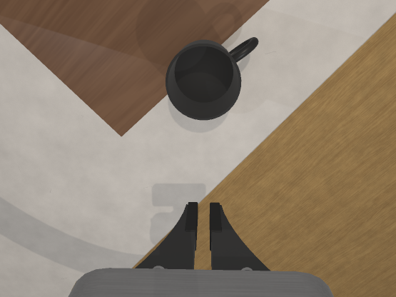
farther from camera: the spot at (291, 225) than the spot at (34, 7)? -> yes
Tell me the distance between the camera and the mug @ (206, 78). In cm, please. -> 40.7
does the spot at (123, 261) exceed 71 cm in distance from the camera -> no
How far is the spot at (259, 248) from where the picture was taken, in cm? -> 164.7
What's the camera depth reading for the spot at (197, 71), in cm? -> 40.4
